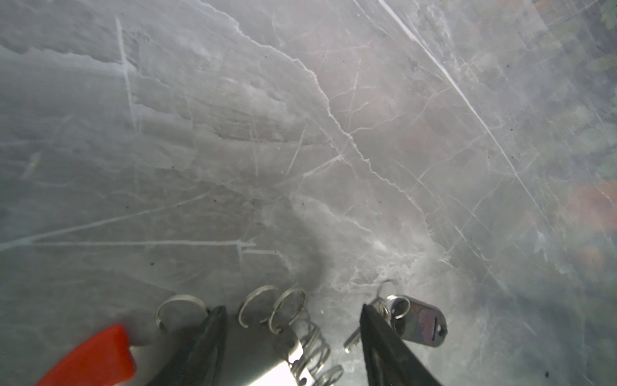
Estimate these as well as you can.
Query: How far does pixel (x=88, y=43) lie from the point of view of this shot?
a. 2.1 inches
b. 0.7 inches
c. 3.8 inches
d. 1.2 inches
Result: c.
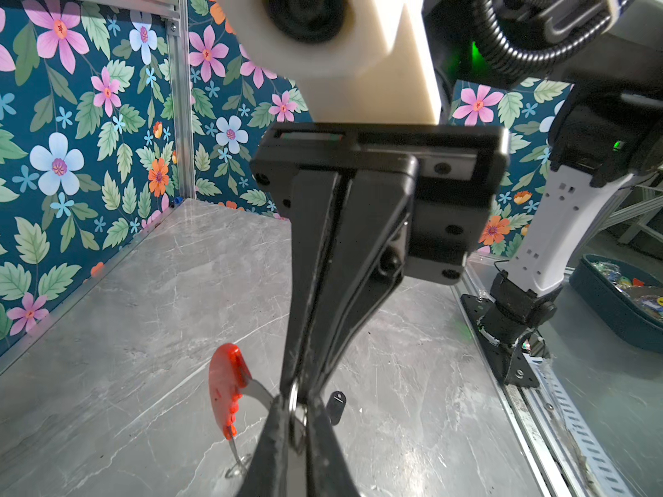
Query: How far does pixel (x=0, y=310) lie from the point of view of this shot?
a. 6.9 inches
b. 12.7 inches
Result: b.
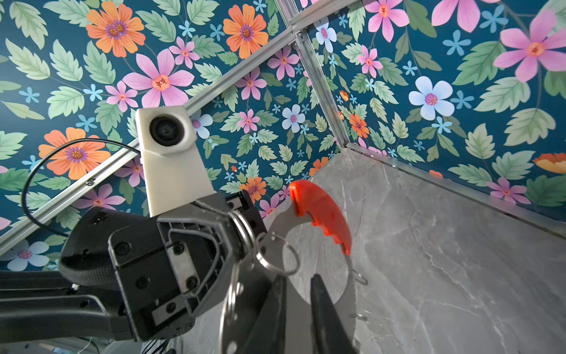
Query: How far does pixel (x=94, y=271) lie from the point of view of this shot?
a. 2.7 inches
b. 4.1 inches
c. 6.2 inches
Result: c.
